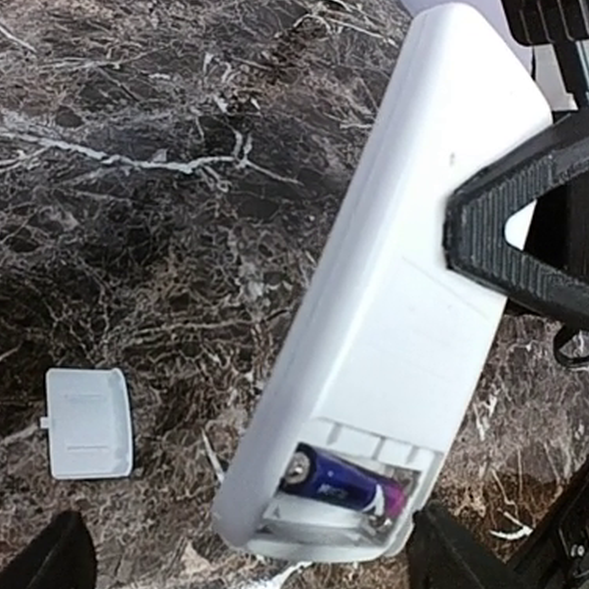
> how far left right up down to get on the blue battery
The horizontal and vertical correction to target the blue battery is 1.3 centimeters to the right and 0.8 centimeters up.
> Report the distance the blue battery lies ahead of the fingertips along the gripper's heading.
The blue battery lies ahead of the gripper tips, along the gripper axis, by 0.9 centimeters.
